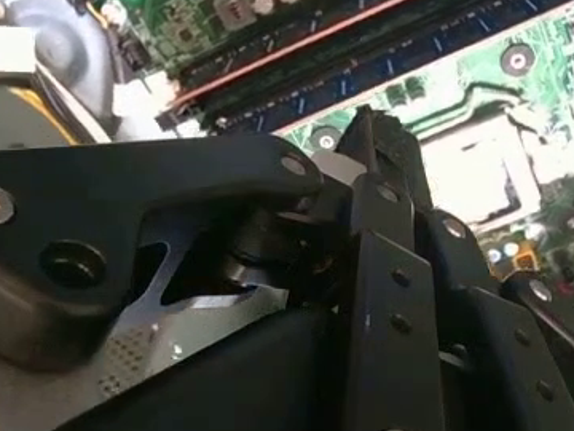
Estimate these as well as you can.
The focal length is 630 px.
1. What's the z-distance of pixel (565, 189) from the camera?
The camera is 23.8 cm from pixel (565, 189).
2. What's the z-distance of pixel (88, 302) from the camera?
The camera is 7.0 cm from pixel (88, 302).
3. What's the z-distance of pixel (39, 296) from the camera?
The camera is 6.7 cm from pixel (39, 296).
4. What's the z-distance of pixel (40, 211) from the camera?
The camera is 7.6 cm from pixel (40, 211).
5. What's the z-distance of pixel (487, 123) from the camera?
The camera is 22.2 cm from pixel (487, 123).
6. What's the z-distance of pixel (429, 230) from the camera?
The camera is 11.9 cm from pixel (429, 230).
